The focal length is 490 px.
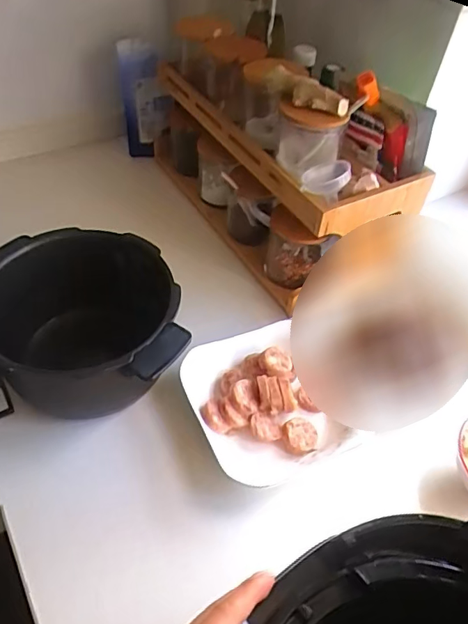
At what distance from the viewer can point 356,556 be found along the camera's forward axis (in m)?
0.307

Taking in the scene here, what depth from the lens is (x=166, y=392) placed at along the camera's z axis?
53.8cm

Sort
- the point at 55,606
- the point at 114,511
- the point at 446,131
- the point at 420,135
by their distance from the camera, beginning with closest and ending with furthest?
the point at 55,606, the point at 114,511, the point at 420,135, the point at 446,131

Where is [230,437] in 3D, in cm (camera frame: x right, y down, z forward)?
(-0.3, 13.1, 51.3)

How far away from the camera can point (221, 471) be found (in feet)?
1.595

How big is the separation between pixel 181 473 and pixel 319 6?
673 millimetres

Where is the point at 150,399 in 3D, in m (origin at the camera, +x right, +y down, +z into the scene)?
(-0.092, 0.096, 0.539)

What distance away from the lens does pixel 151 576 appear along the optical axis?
1.447 ft

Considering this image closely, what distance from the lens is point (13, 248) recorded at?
53.5 cm

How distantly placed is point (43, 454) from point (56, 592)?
131mm

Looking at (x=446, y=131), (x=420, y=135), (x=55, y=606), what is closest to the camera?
(x=55, y=606)

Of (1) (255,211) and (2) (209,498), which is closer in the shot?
(2) (209,498)

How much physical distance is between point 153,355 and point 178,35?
1.676ft

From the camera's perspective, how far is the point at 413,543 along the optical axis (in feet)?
1.039

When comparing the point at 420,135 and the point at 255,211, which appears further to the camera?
the point at 255,211

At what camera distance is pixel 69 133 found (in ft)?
2.724

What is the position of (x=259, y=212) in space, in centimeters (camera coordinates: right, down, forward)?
(3.5, -13.8, 68.6)

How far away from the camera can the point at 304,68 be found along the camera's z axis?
2.142 ft

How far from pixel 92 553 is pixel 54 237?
0.326 metres

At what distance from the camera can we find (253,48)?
0.689 meters

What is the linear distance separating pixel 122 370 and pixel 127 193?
52.1 centimetres

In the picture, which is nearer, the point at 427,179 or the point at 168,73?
the point at 427,179

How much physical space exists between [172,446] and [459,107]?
56.5cm
